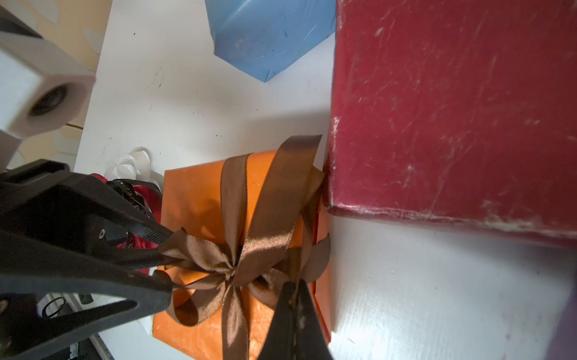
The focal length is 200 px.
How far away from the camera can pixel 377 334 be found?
6.31 inches

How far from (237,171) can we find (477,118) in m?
0.13

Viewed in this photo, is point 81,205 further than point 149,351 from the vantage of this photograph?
No

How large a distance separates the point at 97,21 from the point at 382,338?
0.90 m

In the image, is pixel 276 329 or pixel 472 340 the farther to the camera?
pixel 472 340

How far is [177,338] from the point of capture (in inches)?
6.56

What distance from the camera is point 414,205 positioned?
9.2 cm

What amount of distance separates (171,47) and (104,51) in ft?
0.94

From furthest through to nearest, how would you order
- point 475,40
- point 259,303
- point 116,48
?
point 116,48, point 259,303, point 475,40

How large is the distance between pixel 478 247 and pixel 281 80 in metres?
0.22

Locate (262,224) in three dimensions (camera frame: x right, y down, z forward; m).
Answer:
(-0.014, 0.023, 0.114)

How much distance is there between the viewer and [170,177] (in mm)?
195

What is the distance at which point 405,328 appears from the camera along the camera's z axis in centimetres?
15.2

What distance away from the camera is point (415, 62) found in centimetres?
9.8

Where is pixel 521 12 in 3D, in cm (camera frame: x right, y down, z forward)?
(9.6, -6.4, 8.1)

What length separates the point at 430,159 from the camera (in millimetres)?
91

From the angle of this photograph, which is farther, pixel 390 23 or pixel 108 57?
pixel 108 57

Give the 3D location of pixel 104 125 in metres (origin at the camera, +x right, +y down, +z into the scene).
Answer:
(-0.399, -0.110, 0.447)

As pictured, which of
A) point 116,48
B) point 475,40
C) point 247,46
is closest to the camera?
point 475,40

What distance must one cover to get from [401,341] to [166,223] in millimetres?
213

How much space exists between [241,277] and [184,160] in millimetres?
232

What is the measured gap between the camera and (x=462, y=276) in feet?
0.46

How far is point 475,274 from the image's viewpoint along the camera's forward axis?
5.36 inches
